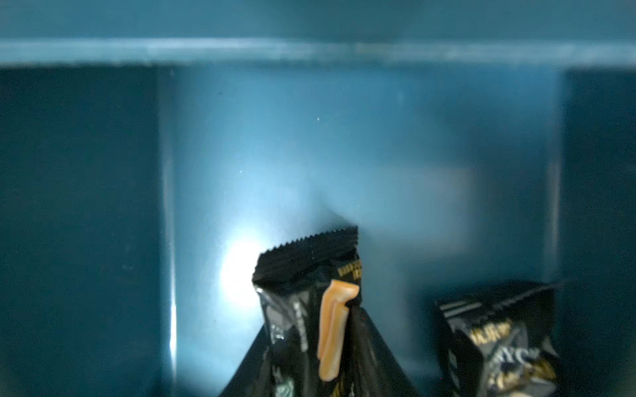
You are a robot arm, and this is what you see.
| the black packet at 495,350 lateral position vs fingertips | 6.5cm right |
